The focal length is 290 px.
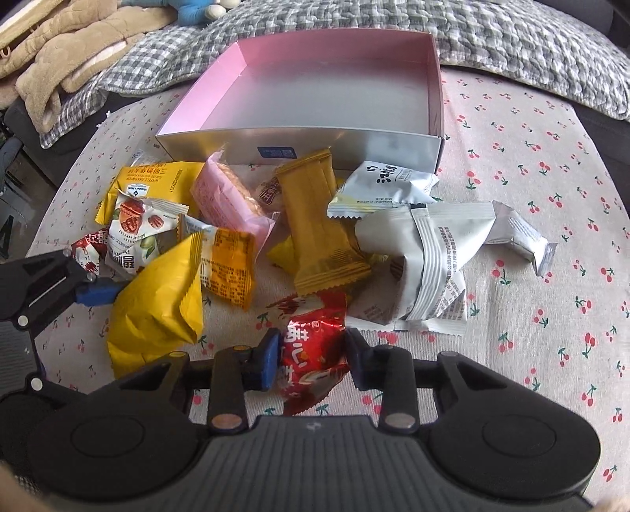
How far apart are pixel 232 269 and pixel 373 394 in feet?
0.358

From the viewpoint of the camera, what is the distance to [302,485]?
0.039 metres

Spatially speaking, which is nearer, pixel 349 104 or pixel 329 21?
pixel 349 104

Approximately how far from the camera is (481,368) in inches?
2.92

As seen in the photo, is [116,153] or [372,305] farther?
[116,153]

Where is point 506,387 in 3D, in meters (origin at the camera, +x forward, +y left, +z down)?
(0.062, -0.053, 0.032)

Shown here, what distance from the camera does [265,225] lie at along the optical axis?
0.170 m

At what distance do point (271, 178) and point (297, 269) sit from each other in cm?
8.2

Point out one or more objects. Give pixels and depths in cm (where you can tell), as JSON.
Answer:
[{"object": "golden-orange bar wrapper", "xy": [318, 223], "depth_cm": 16.3}, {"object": "crinkly red foil snack packet", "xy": [311, 354], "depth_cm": 12.2}, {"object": "cherry-print tablecloth", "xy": [551, 314], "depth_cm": 14.3}, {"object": "open pink-lined cardboard box", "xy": [432, 71]}, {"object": "pink wafer packet", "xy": [228, 200], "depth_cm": 17.9}]

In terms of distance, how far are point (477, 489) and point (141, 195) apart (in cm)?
26.6

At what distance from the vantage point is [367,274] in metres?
0.149

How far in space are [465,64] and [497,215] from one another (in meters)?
0.224

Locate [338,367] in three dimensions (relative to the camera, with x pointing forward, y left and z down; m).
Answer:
(0.123, -0.011, 0.044)

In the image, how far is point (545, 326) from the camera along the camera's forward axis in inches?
5.57

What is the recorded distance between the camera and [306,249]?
15.9cm

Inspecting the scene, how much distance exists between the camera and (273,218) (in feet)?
0.568

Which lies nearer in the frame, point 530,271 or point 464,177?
point 530,271

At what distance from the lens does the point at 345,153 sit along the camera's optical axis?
203 mm
